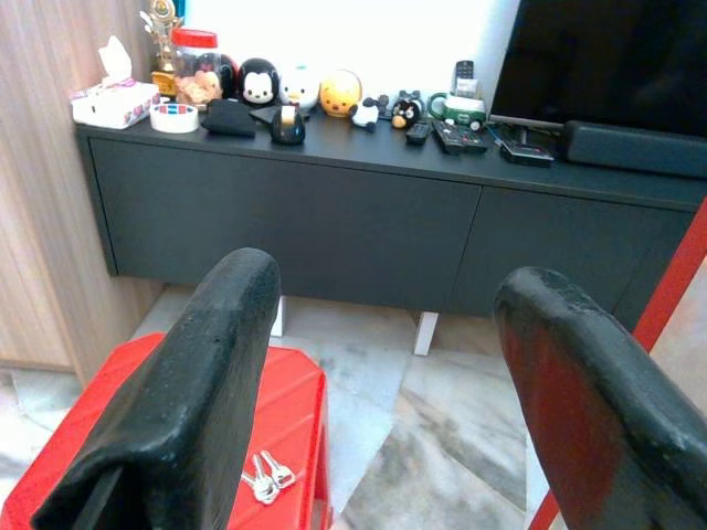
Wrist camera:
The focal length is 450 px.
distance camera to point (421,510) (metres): 0.86
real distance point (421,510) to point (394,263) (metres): 0.49
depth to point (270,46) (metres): 1.11
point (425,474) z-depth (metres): 0.92
